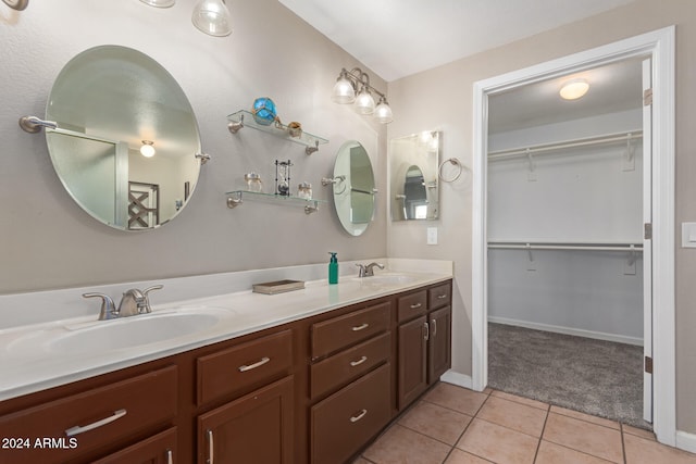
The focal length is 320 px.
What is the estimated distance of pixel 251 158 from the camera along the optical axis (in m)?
1.67

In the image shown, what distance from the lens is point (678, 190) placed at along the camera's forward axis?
5.52 ft

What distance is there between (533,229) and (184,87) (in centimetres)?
374

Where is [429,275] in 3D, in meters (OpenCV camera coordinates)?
(0.61, 0.33, 2.38)

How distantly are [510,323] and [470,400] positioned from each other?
2106 mm

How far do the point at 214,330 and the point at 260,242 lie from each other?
0.80 metres

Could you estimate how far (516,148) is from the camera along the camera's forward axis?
374 cm

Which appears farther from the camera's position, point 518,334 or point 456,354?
point 518,334

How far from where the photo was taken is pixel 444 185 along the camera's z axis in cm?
248

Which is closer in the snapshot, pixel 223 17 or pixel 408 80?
pixel 223 17

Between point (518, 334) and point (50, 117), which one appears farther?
point (518, 334)

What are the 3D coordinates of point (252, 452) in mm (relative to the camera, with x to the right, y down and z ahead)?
(-302, 700, 1008)

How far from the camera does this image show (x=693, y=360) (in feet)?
5.42

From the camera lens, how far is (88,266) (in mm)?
1140

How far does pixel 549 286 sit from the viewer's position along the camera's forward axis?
11.9 ft

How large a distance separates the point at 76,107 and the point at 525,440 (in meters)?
2.55

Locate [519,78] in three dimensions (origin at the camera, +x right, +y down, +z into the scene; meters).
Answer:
(1.17, -1.04, 2.16)

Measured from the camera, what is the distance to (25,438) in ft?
2.01

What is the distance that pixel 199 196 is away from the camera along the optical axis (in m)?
1.46

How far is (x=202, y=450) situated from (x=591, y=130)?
4.26 meters

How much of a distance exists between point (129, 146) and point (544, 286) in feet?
13.3

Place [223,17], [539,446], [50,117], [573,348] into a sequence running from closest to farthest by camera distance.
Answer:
[50,117]
[223,17]
[539,446]
[573,348]

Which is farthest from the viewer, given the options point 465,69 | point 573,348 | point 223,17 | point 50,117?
point 573,348
